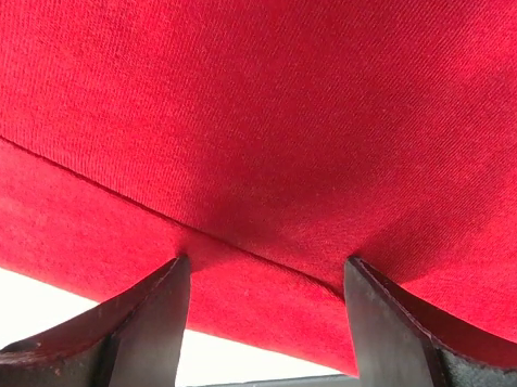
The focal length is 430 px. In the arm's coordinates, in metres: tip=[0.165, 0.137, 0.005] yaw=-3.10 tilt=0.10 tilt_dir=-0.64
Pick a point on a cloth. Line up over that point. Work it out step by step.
Cloth: at (273, 113)
Spot straight below the gripper: (266, 268)
Offset right in the picture: about 0.002 m
Offset up in the picture: about 0.062 m
Picture right, in the arm's axes = (cos(yaw), sin(yaw)) = (cos(-3.10), sin(-3.10)) = (-0.999, -0.042)
Picture up, in the arm's axes = (-sin(yaw), cos(yaw)) = (0.042, -0.999)
Move = offset right * picture right + offset up * picture up = 0.002 * (-0.999, -0.042) + 0.062 * (0.042, -0.999) = (0.001, -0.062) m
Goal = tip + move = (0.165, 0.137) + (0.001, -0.062) = (0.166, 0.075) m
Distance to move = sqrt(0.001^2 + (-0.062)^2) = 0.062 m
Lined up before moving (within 0.02 m)? 0.062 >= 0.02, so no
